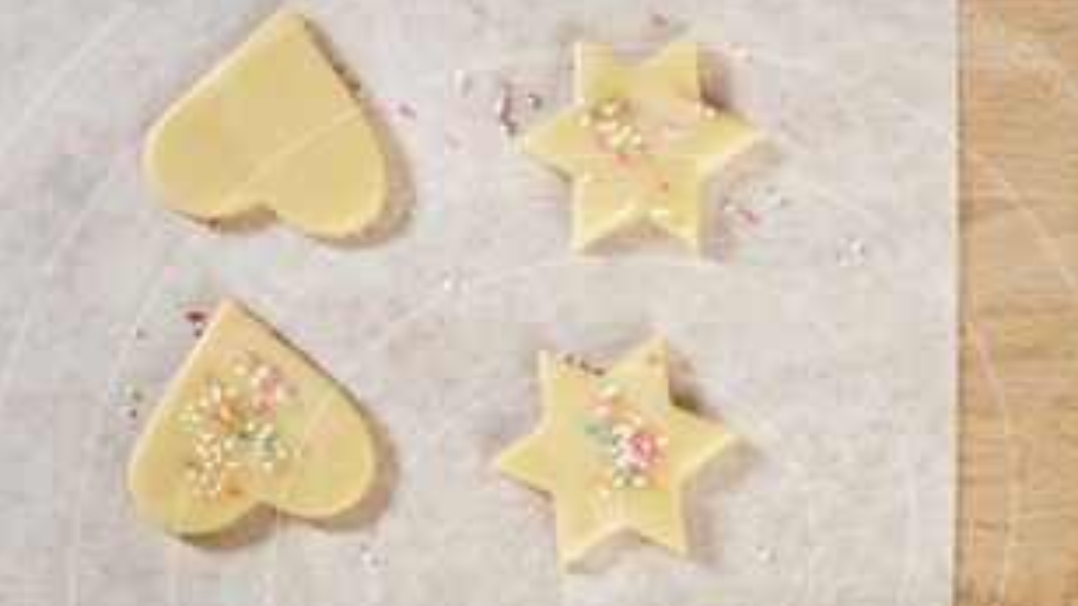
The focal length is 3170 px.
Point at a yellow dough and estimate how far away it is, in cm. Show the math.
Pixel: (250, 436)
Opposite edges: (134, 453), (362, 418)
Apparent span = sqrt((362 - 134)^2 + (453 - 418)^2) = 231 px
True span ≈ 5.1 cm
Distance = focal length * true span / apparent span = 3170 * 5.1 / 231 = 70.0 cm
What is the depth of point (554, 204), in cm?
70.4
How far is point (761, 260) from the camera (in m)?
0.703
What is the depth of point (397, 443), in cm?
70.1
